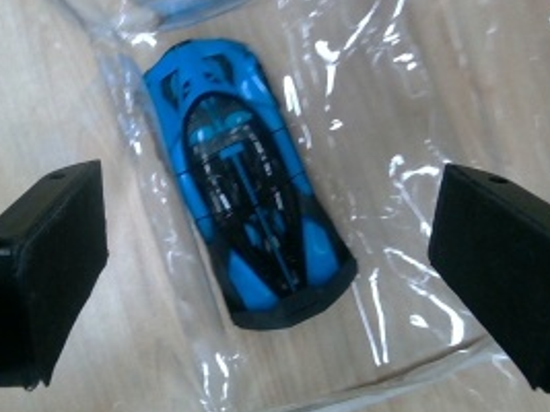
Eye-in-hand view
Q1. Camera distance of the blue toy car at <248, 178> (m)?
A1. 0.224 m.

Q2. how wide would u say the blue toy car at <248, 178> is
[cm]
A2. 6.2 cm.

